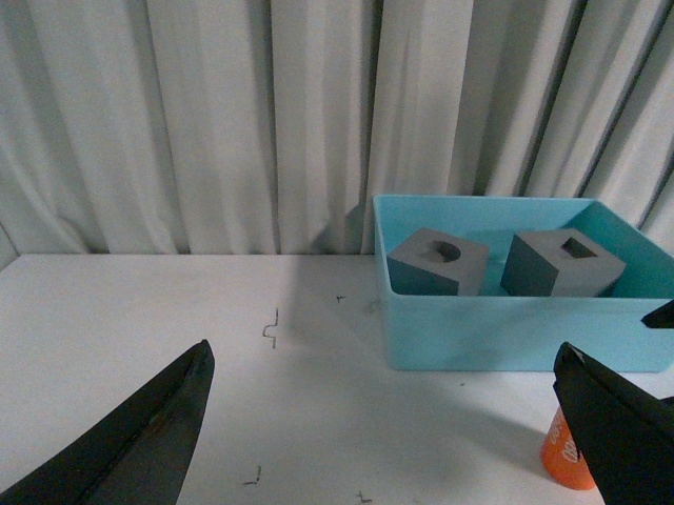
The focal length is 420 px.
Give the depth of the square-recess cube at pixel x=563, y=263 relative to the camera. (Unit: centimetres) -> approx. 46.5cm
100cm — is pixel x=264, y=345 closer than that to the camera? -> yep
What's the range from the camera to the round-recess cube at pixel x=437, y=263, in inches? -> approx. 18.0in
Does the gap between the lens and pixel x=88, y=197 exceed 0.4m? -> yep
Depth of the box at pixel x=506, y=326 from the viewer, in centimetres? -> approx. 39.8cm
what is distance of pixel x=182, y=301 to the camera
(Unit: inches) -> approx. 21.1in
